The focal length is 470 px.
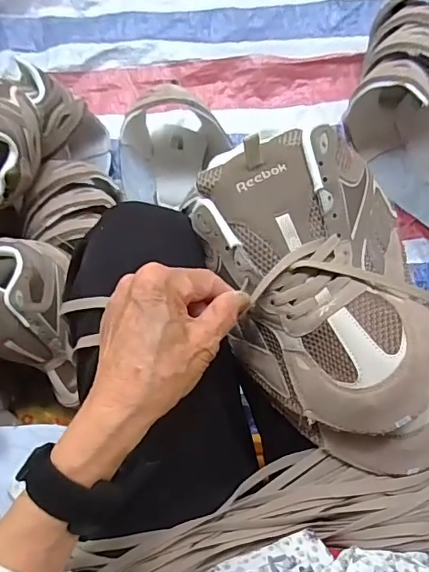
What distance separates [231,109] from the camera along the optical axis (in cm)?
93.7

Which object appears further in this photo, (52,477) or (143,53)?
(143,53)

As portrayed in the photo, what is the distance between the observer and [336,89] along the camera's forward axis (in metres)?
0.92

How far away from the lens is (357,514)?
12.30 inches

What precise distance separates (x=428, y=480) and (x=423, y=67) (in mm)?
601

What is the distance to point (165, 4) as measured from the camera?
3.324 feet

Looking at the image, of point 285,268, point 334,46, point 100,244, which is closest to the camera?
point 285,268

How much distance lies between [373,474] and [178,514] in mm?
166

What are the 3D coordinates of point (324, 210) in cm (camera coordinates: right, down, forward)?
(7.9, -4.9, 35.0)

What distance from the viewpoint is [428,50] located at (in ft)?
2.36

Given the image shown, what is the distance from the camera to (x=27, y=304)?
0.63 meters

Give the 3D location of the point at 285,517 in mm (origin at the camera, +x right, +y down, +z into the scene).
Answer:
(52, 171, 316)

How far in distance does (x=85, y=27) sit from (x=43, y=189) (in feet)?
1.28

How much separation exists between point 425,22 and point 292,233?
22.27 inches

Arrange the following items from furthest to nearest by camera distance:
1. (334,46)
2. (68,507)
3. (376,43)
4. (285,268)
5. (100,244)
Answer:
1. (334,46)
2. (376,43)
3. (100,244)
4. (285,268)
5. (68,507)

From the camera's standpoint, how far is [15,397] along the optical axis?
2.510 feet

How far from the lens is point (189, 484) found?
376mm

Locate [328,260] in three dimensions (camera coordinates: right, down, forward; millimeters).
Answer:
(82, -14, 340)

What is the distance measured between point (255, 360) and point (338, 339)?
7.8 cm

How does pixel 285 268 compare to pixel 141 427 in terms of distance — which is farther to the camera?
pixel 285 268

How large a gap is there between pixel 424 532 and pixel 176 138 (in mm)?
741

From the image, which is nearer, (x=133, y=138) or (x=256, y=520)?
(x=256, y=520)

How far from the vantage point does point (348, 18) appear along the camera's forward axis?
923 millimetres
